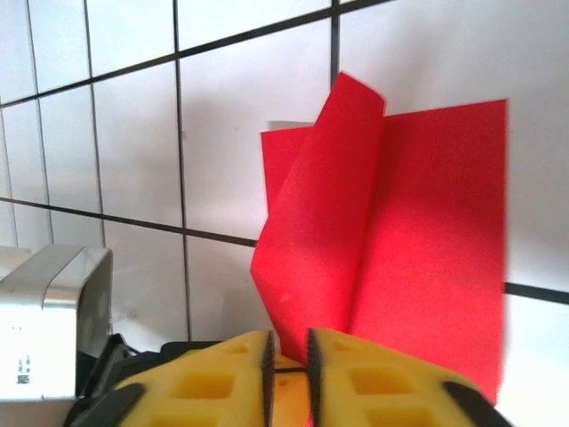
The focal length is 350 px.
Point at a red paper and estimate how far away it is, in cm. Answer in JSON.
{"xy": [380, 246], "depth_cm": 13.9}
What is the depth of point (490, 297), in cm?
11.8
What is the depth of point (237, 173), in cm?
18.0
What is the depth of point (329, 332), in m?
0.085
